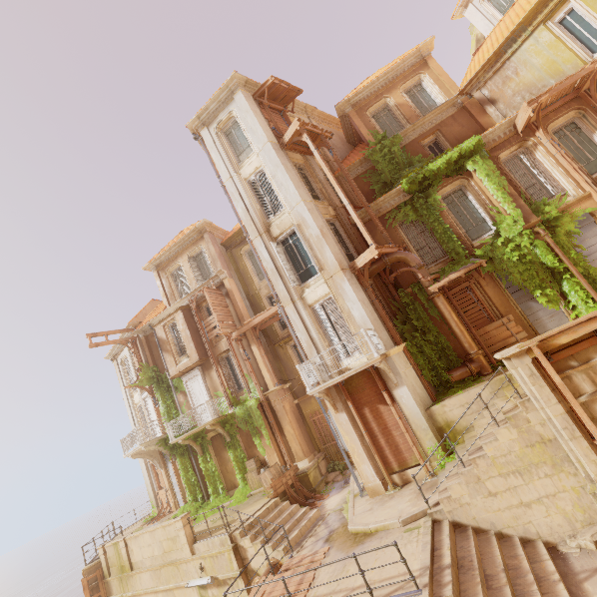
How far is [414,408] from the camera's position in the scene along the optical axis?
11875mm

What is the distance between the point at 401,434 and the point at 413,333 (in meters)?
4.06

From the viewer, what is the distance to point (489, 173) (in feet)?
46.3

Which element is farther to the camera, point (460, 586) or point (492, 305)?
point (492, 305)

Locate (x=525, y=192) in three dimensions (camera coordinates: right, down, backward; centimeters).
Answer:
(995, -468, -1407)

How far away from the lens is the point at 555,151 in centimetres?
1355

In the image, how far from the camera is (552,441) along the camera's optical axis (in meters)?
8.47

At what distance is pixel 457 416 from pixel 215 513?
1437cm

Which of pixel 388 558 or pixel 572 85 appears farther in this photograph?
pixel 572 85

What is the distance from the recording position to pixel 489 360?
528 inches

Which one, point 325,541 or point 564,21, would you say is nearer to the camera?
point 325,541

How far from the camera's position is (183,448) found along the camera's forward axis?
68.1ft

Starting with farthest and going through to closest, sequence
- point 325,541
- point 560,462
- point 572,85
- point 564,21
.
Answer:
point 564,21 > point 572,85 > point 325,541 > point 560,462

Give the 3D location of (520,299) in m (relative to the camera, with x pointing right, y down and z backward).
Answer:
(9.39, 0.05, -13.62)

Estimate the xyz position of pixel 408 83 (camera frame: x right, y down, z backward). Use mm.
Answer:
(6540, -12816, -18897)

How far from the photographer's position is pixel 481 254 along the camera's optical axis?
45.6 feet

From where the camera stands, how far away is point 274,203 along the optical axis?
1599 cm

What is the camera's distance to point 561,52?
1411cm

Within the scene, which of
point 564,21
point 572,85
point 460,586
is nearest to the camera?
point 460,586

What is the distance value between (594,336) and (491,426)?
357 centimetres

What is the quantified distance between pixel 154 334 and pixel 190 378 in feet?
14.8

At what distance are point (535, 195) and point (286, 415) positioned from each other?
53.6 ft

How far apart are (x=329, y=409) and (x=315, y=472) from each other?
20.2 ft
